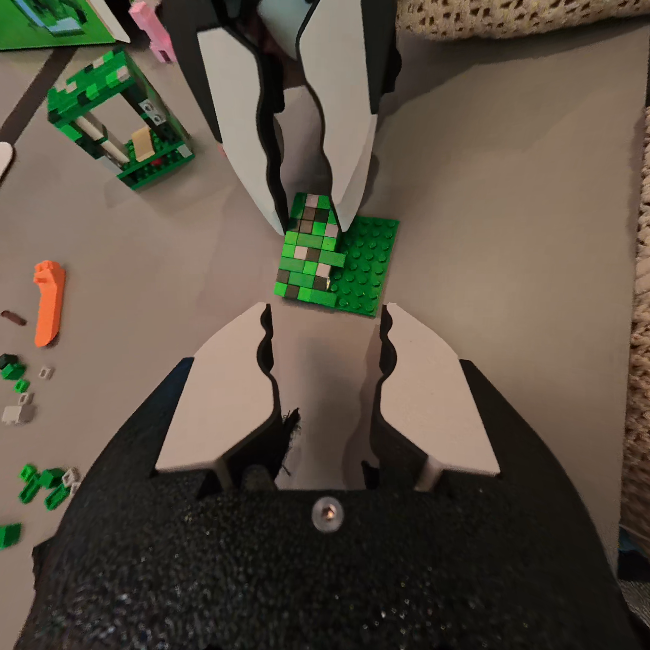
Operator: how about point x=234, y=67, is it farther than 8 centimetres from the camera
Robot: Yes
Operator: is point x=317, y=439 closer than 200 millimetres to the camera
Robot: Yes
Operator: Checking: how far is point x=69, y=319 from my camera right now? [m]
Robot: 0.215 metres
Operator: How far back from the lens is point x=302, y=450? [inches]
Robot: 5.8 inches
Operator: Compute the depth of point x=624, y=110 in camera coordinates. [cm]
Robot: 16.0 centimetres
